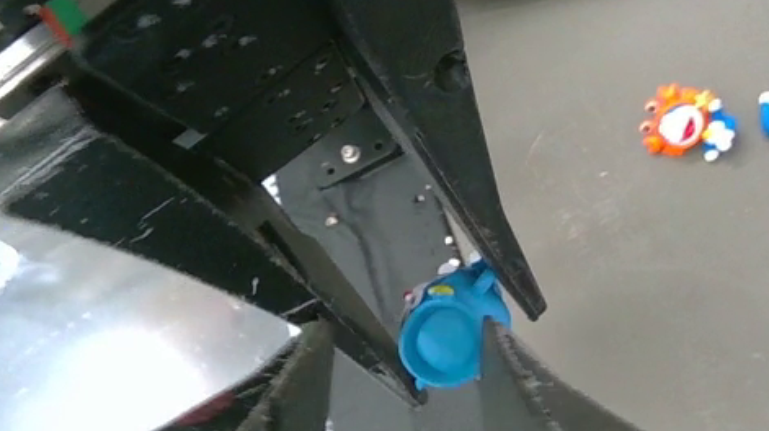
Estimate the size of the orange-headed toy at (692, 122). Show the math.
Physical size ≈ 4.7 cm
Endpoints: (650, 117), (735, 129)
Size in pixels = sqrt((735 - 650)^2 + (129 - 117)^2) = 86 px
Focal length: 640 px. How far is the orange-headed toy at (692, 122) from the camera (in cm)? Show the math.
Distance from the camera = focal length * physical size / size in pixels = 640 * 4.7 / 86 = 35.0 cm
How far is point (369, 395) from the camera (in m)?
0.405
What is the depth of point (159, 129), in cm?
13.2
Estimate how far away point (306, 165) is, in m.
0.483
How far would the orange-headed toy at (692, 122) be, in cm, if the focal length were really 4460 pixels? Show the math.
Distance from the camera = focal length * physical size / size in pixels = 4460 * 4.7 / 86 = 243.7 cm
